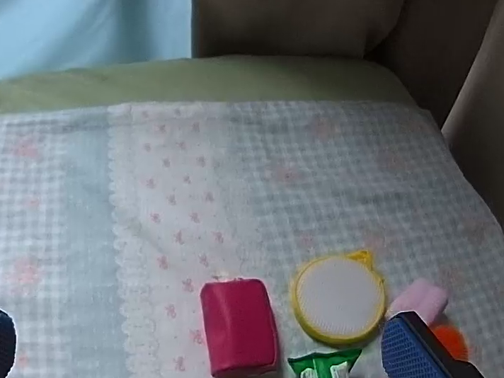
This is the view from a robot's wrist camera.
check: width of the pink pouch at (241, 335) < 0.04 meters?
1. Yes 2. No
2. No
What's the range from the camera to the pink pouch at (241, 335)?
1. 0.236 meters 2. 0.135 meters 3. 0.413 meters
3. 0.413 meters
